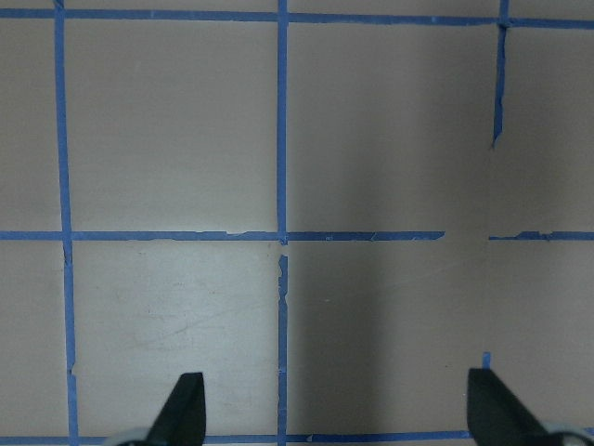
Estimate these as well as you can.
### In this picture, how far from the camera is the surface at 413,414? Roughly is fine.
Roughly 51cm.

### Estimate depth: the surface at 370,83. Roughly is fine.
Close to 48cm.

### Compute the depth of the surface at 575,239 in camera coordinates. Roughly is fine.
50cm, roughly.

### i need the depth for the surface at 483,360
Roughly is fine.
Around 51cm.

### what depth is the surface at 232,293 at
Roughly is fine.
Looks like 49cm.

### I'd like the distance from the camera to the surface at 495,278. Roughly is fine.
I'd estimate 50cm.

